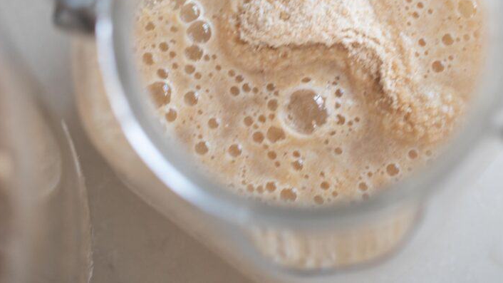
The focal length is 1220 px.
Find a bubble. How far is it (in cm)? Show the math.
Position in the image: (306, 111)
Edge pixels: (301, 132), (310, 90)
Size in the image = √((310 − 301)² + (132 − 90)²) = 43 px
Actual size ≈ 1.2 cm
Depth = focal length × actual size ÷ size in the image = 1220 × 1.2 ÷ 43 = 34.0 cm
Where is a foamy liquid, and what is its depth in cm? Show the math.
Position in the image: (308, 84)
Edge pixels: (136, 46), (480, 49)
Size in the image = √((480 − 136)² + (49 − 46)²) = 344 px
Actual size ≈ 9.3 cm
Depth = focal length × actual size ÷ size in the image = 1220 × 9.3 ÷ 344 = 33.0 cm
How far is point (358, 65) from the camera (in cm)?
32.6
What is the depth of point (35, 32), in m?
0.374
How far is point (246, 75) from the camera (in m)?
0.330
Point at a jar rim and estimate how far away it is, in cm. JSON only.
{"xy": [137, 102], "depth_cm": 30.0}
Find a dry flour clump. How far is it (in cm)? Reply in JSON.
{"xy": [344, 23], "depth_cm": 32.7}
